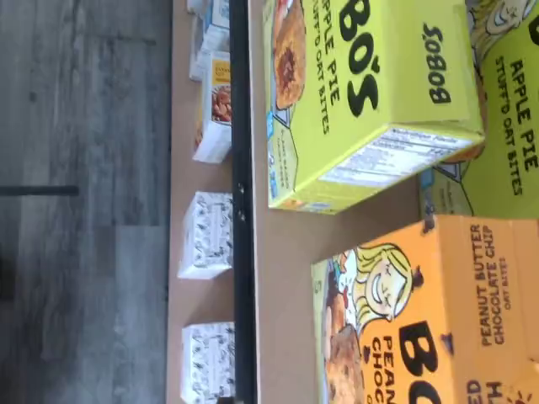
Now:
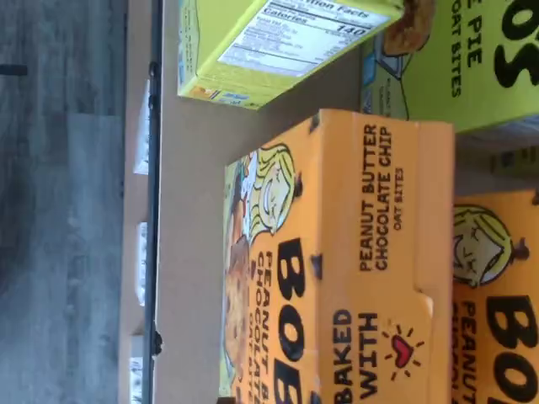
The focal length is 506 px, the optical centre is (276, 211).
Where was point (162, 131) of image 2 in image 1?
[257, 238]
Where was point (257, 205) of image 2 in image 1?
[363, 297]
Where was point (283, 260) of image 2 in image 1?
[407, 342]
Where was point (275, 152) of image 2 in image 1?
[381, 250]
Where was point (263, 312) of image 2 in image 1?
[386, 391]
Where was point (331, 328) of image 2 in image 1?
[466, 397]
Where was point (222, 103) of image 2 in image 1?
[306, 211]
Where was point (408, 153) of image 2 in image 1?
[507, 245]
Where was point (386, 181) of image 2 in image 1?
[493, 269]
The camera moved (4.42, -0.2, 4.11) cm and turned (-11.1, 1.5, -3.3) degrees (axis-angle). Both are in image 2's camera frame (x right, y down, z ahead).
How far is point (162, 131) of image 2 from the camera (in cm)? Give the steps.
Match in image 1: (257, 238)
Lens distortion: small
Without the rotation = (257, 238) rotated by (11.1, -1.5, 3.3) degrees = (245, 138)
Disparity in x = 245 - 162 = 83 px
Pixels from centre = 245 - 276 = -31 px
Depth = (focal length * move right - pixels from centre * move ahead) / disparity = (506 * 4.42 - (-31) * 4.11) / 83 = (2236.52 - (-127.41)) / 83 = 2363.93 / 83 = 28.5 cm
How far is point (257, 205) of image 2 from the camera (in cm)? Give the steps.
Match in image 1: (363, 297)
Lens distortion: small
Without the rotation = (363, 297) rotated by (11.1, -1.5, 3.3) degrees = (346, 202)
Disparity in x = 346 - 257 = 89 px
Pixels from centre = 346 - 276 = 70 px
Depth = (focal length * move right - pixels from centre * move ahead) / disparity = (506 * 4.42 - 70 * 4.11) / 89 = (2236.52 - 287.7) / 89 = 1948.82 / 89 = 21.9 cm
